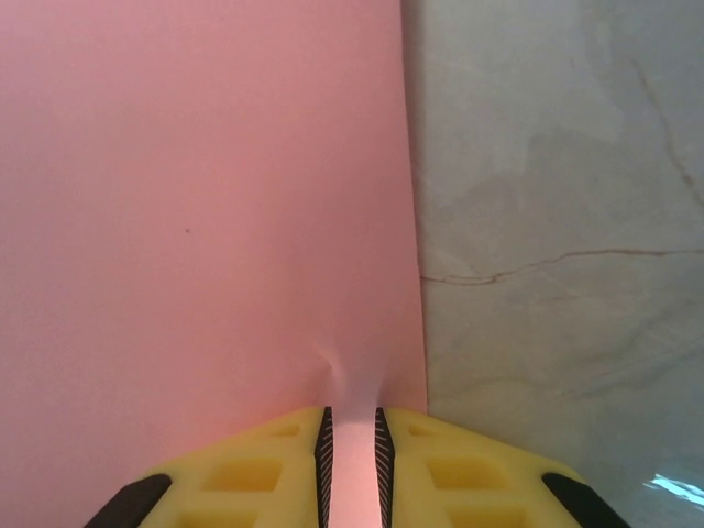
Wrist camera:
I'm trying to figure out how much farther back the surface at (549,425) is than the surface at (685,28). Any idea?
=> Approximately 3.0 centimetres
Is the surface at (187,326) or is the surface at (422,220) the farther one from the camera?
=> The surface at (187,326)
Give me the range from the camera to the surface at (292,42).
=> Approximately 5.9 centimetres
What is the distance between the camera and the surface at (627,371)?
=> Approximately 5.9 centimetres
Quick one: depth of the surface at (590,430)?
=> Approximately 6.7 centimetres
How far does the surface at (292,42) sit from the surface at (685,28)?
=> Approximately 4.4 centimetres
